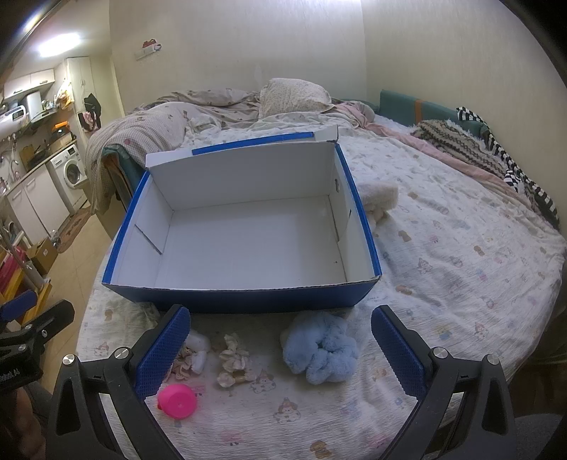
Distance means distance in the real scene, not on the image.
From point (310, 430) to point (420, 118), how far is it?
4.787 feet

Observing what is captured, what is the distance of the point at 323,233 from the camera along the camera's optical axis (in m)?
0.37

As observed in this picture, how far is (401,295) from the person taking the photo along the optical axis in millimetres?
291

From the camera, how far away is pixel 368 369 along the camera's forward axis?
0.22 meters

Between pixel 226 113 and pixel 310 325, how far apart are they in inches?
57.97

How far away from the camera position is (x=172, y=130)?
80.3 centimetres

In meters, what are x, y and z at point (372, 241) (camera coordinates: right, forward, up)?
(0.097, 0.222, 0.004)

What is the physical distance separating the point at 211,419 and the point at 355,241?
0.29m

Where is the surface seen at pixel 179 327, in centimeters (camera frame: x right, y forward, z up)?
(-5.1, 9.5, -4.1)

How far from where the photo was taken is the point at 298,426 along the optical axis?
7.07 inches

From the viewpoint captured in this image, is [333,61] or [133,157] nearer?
[133,157]

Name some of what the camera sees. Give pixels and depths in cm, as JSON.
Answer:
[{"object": "cream plush", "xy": [381, 198], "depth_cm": 36.7}, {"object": "pink rubber duck", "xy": [177, 396], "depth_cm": 18.2}, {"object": "fluffy light-blue scrunchie", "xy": [320, 350], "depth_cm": 22.0}]

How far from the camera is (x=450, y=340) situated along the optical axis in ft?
0.71

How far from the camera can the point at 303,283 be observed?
1.063ft

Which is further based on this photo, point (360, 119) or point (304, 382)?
point (360, 119)

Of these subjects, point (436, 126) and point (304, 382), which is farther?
point (436, 126)

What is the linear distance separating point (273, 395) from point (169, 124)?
1.07 m

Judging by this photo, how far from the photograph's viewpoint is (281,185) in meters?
0.39
